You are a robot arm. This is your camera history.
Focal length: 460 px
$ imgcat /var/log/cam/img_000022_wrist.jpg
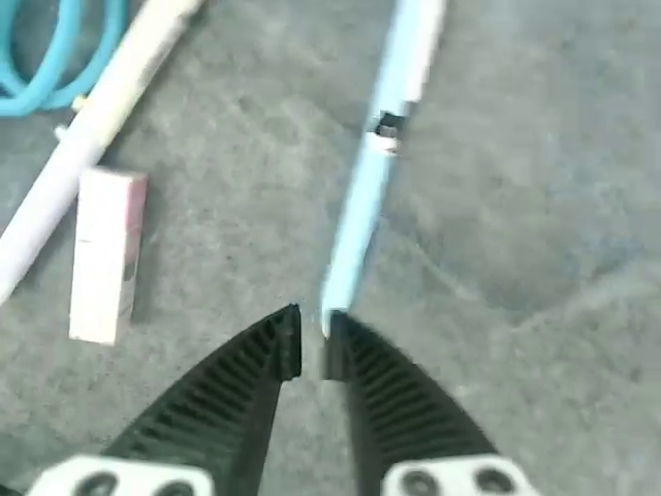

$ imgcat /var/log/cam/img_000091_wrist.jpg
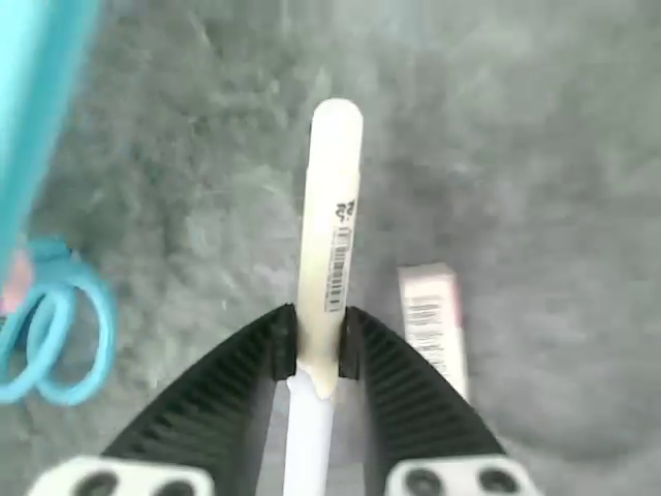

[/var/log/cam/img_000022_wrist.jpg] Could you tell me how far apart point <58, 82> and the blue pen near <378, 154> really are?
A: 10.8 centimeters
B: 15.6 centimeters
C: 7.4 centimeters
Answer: A
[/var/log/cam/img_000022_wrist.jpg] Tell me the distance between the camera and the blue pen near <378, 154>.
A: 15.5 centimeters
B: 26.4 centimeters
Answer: A
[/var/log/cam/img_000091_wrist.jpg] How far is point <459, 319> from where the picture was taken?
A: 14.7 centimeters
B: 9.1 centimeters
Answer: A
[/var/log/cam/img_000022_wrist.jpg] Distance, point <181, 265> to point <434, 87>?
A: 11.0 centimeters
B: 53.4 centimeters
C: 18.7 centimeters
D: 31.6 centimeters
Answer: A
